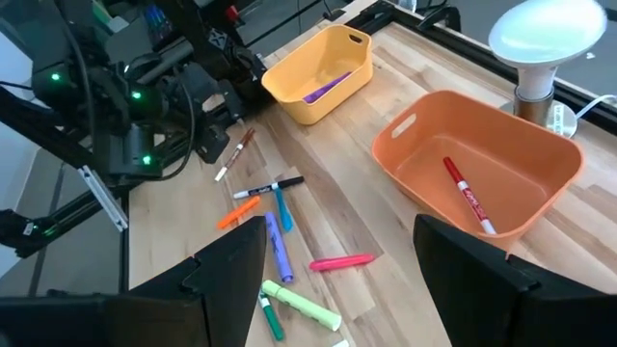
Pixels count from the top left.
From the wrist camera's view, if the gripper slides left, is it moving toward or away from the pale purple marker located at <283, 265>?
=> Toward.
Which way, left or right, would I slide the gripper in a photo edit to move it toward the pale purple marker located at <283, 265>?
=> Left.
